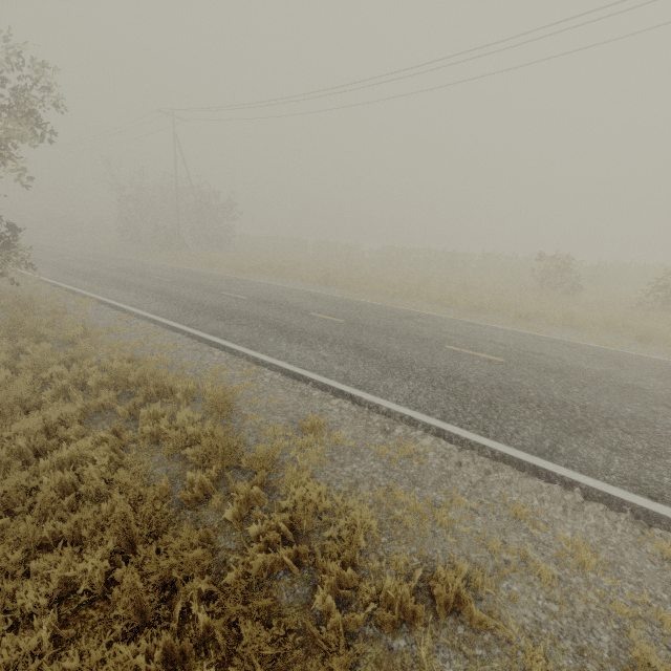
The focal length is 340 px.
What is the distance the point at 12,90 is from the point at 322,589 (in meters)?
14.1

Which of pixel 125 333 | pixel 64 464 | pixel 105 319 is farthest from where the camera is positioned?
pixel 105 319

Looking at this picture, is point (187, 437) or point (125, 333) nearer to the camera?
point (187, 437)

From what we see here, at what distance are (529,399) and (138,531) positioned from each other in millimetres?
6855

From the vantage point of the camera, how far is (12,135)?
385 inches

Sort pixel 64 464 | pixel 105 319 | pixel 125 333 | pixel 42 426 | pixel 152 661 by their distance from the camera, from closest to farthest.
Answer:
pixel 152 661, pixel 64 464, pixel 42 426, pixel 125 333, pixel 105 319

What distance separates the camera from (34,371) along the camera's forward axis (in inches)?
307

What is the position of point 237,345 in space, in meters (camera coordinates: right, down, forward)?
(-2.70, 0.27, 9.25)

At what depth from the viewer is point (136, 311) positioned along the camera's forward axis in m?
12.1

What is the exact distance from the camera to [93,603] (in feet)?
11.1

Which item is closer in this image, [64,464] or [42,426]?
[64,464]

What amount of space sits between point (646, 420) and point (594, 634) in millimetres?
4576

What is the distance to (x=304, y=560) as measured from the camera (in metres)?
3.68

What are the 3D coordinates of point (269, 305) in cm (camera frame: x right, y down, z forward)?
(-254, -116, 1300)

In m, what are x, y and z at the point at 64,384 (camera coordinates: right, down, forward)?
(-5.47, 0.98, 6.77)

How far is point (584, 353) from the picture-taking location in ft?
30.6

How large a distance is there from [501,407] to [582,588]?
10.8 feet

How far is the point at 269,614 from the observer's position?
3145 millimetres

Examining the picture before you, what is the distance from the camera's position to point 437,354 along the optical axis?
28.8 feet

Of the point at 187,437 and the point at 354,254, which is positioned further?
the point at 354,254

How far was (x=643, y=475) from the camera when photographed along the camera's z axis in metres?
4.85

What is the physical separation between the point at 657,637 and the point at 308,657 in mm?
3219
